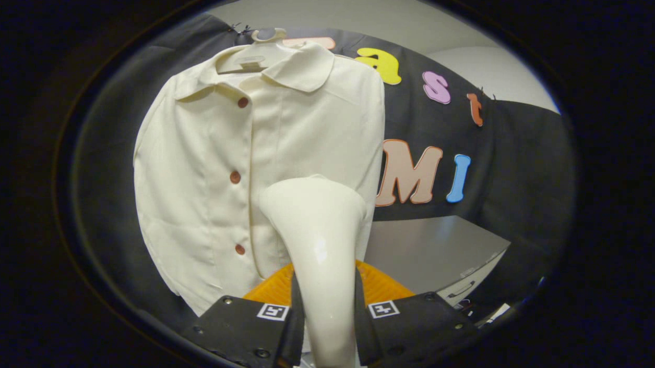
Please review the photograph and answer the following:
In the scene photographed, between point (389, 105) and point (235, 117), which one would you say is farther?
point (389, 105)

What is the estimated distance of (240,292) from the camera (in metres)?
0.169

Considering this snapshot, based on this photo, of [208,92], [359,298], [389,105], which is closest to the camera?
[359,298]

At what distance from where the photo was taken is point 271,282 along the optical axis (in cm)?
9.3

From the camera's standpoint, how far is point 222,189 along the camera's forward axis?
168 mm

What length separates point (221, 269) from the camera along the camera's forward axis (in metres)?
0.166

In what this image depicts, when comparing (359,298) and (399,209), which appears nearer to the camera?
(359,298)

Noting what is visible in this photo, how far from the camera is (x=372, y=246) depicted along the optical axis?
34.7cm

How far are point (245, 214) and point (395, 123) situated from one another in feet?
2.074

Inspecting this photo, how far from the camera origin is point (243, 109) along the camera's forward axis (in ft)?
0.507

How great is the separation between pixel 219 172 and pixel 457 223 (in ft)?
2.333

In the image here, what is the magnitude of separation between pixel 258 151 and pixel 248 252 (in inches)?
5.38

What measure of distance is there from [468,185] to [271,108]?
3.419 feet

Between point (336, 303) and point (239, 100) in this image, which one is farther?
point (239, 100)

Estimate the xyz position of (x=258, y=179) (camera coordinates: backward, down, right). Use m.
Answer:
(-0.173, -0.006, -0.076)

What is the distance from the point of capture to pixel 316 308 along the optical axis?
0.079 meters

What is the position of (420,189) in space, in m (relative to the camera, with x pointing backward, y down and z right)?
(-0.674, 0.025, 0.416)

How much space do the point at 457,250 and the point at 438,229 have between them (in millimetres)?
141

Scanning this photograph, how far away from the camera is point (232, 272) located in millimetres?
169

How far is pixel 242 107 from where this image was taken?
154 millimetres

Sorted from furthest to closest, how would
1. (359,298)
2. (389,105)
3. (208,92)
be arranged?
1. (389,105)
2. (208,92)
3. (359,298)

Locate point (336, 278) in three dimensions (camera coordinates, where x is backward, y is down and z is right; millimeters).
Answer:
(-96, 72, 6)

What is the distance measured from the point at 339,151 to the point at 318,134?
0.033 metres
